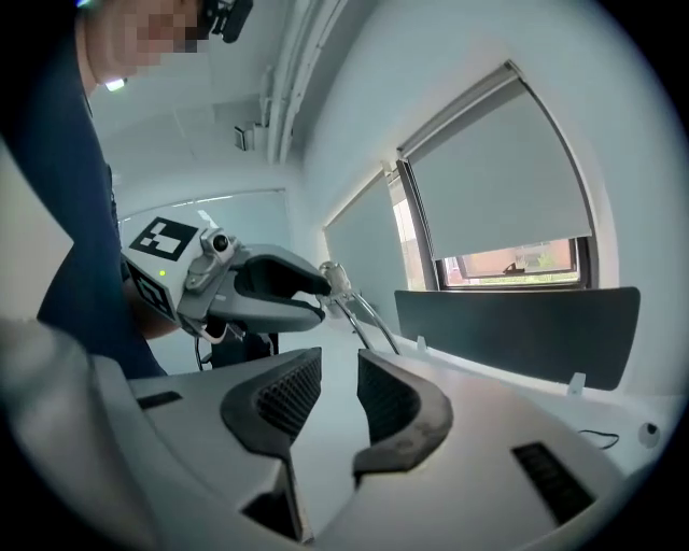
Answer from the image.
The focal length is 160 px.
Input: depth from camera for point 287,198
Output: 192.5 centimeters.
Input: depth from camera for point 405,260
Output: 92.5 centimeters.
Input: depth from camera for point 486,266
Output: 81.0 centimeters.
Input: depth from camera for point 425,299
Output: 58.4 centimeters.
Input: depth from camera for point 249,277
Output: 16.5 centimeters.
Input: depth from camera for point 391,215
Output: 95.2 centimeters.
